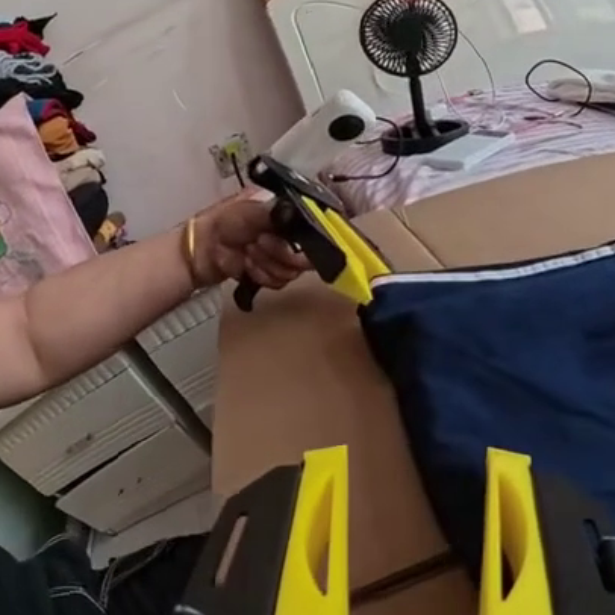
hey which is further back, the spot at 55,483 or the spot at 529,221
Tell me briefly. It would be the spot at 55,483.
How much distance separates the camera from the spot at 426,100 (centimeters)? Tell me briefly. I'd estimate 154.0 cm.
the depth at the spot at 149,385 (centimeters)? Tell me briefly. Roughly 147.5 cm from the viewpoint.
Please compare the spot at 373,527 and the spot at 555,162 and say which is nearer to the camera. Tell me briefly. That's the spot at 373,527.
